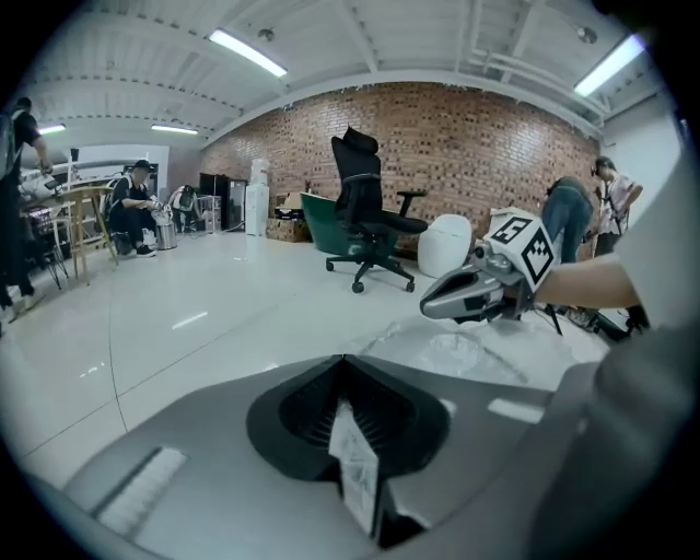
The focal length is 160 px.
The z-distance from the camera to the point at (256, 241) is 2145 mm.
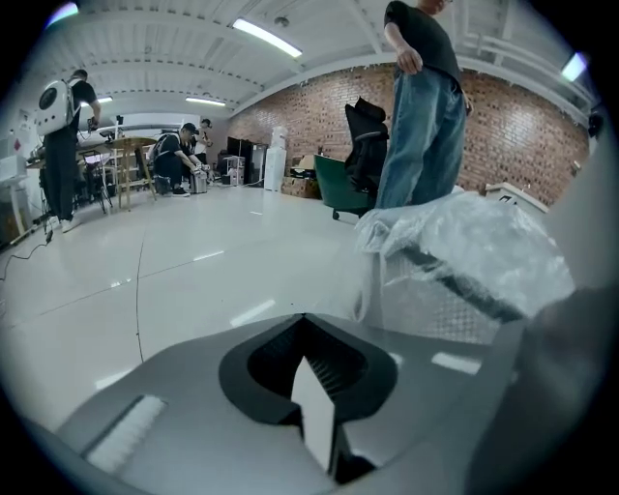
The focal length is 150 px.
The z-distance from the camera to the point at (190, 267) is 418 mm.
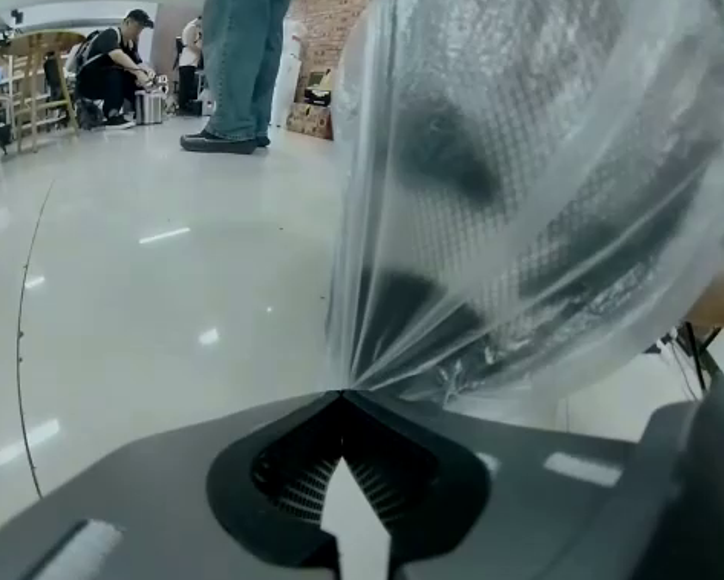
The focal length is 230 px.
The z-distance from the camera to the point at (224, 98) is 546 mm.
